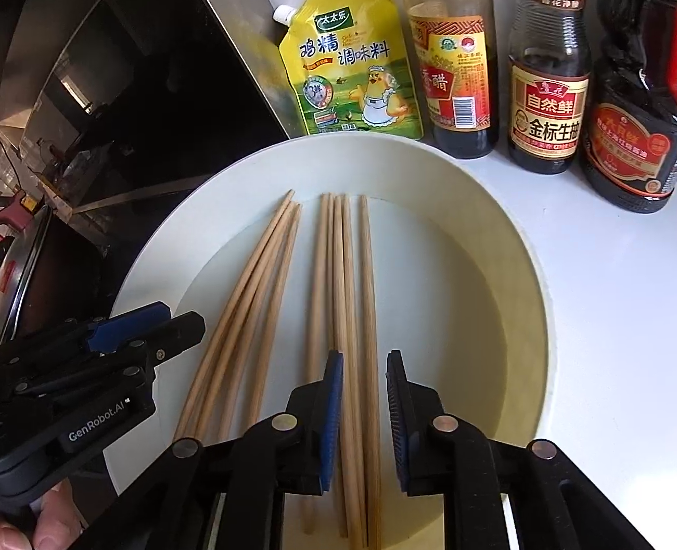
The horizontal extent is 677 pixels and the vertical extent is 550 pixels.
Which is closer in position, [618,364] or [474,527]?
[474,527]

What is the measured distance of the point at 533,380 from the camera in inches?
4.16

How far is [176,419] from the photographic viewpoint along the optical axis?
0.204 meters

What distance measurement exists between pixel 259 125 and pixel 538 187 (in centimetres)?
26.4

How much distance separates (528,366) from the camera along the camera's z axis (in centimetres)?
11.6

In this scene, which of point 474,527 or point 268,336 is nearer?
point 474,527

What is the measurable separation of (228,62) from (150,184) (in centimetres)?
32.3

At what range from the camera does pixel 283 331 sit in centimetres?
20.9

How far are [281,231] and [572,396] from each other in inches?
9.32

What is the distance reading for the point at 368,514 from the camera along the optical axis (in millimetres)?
133

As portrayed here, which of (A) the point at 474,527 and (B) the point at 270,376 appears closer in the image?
(A) the point at 474,527

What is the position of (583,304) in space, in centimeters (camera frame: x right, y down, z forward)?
(16.3, 1.8, 16.8)

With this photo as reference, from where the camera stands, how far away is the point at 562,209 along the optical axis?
206 mm

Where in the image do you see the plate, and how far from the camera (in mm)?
[518, 267], 129 mm

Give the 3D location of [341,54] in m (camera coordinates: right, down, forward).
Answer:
(-0.001, -0.208, 0.249)

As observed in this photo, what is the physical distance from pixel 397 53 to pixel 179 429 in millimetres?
352

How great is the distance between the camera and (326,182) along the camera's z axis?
9.52 inches

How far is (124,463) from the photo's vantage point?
0.151 m
